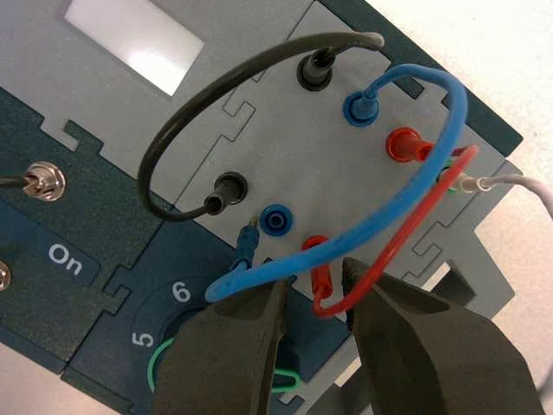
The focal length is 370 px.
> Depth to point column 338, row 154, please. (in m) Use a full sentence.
Seen from the camera, point column 338, row 154 lies at a depth of 0.147 meters.
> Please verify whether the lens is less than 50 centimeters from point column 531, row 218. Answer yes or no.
yes
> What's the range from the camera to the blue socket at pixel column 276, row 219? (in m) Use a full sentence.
From where the picture was taken, the blue socket at pixel column 276, row 219 is about 0.154 meters away.
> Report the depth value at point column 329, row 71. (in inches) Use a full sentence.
The z-distance from the camera to point column 329, row 71 is 5.3 inches.
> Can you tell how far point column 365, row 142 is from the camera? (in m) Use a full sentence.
Point column 365, row 142 has a depth from the camera of 0.145 meters.
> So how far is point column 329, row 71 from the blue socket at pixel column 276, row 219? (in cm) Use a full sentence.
The real-world distance between point column 329, row 71 and the blue socket at pixel column 276, row 219 is approximately 6.2 centimeters.
